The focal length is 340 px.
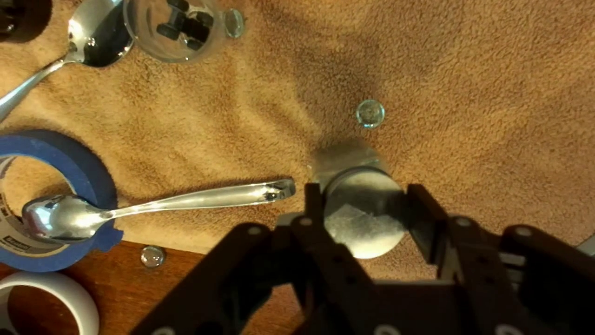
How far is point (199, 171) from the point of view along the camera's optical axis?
26.5 centimetres

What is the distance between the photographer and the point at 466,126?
253 millimetres

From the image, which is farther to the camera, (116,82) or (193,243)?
(193,243)

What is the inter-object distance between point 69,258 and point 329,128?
222 millimetres

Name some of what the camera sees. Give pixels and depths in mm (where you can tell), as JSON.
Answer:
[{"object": "glass cup", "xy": [151, 48]}, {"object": "spoon", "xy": [93, 34], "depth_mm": 227}, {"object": "lid", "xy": [365, 218], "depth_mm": 160}, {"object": "clear jar", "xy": [346, 158]}]

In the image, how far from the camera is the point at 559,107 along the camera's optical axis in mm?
248

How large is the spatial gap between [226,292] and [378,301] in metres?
0.040

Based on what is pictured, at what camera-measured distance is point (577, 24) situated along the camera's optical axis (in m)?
0.236

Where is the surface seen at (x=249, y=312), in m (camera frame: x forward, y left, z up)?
(0.113, 0.017, -0.048)

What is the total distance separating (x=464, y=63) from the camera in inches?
9.54

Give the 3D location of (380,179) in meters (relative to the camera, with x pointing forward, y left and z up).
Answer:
(0.160, -0.038, -0.005)

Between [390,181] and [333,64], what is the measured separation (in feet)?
0.387

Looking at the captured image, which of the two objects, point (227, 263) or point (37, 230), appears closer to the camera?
point (227, 263)

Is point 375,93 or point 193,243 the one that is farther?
point 193,243

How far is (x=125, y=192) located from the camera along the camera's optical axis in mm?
271

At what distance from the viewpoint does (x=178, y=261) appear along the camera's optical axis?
11.37 inches

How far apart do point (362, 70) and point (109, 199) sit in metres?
0.215

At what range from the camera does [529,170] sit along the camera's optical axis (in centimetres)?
25.9
